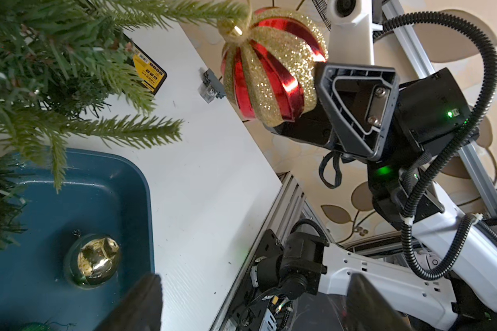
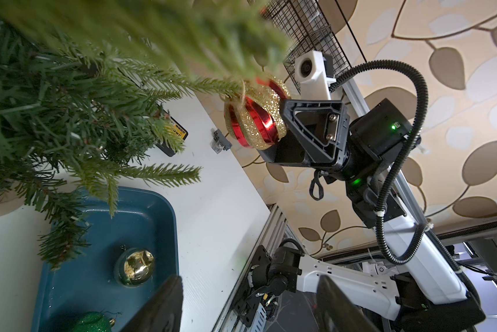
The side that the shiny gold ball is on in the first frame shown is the left.
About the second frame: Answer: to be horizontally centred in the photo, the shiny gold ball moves right.
